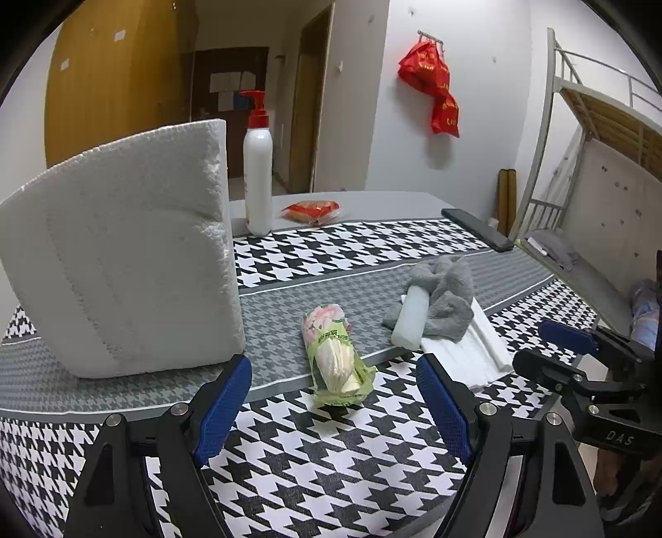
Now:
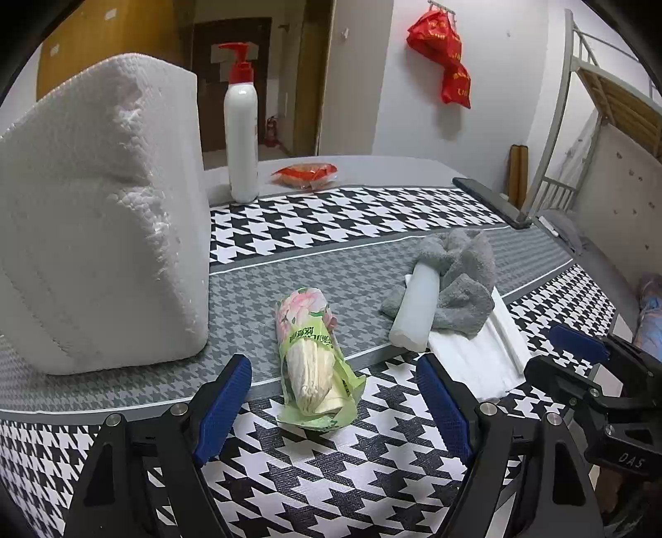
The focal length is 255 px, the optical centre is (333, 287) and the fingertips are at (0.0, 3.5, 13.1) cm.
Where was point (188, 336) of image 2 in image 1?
[234, 340]
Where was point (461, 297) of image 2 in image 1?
[446, 309]
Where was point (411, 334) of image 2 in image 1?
[407, 337]
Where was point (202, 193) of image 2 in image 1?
[230, 226]
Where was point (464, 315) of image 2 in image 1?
[449, 324]
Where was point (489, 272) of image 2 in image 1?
[468, 289]
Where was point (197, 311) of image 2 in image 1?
[241, 321]
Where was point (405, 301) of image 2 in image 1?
[402, 315]
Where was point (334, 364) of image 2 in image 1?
[353, 355]
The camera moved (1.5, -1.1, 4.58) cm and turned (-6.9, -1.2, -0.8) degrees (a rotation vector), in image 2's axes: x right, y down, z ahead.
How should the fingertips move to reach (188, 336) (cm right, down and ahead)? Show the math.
Same point in image 1: (234, 340)
Lens distortion: too large to triangulate
Depth ≈ 12.4 cm
Right of the camera ≈ -8.1 cm
Down from the camera ≈ 2.7 cm
Offset = (right, down, depth) - fingertips = (-8.1, 2.7, 12.4) - (0.0, 3.5, 13.1) = (-8.1, -0.8, -0.7) cm
Would the fingertips close on that exact spot? no
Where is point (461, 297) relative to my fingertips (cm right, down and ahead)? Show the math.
Same point in image 1: (446, 309)
Lens distortion: too large to triangulate
Depth ≈ 16.1 cm
Right of the camera ≈ 8.9 cm
Down from the camera ≈ 0.6 cm
Offset = (right, down, depth) - fingertips = (8.9, 0.6, 16.1) - (0.0, 3.5, 13.1) = (8.9, -2.9, 3.0) cm
Would the fingertips close on that exact spot? no
